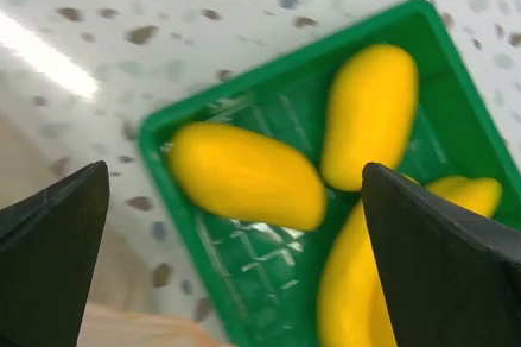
| jaw tip to the green tray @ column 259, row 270 distance | 23.6 centimeters |
| forward fingertip travel left to the yellow mango @ column 246, row 176 | 8.9 centimeters |
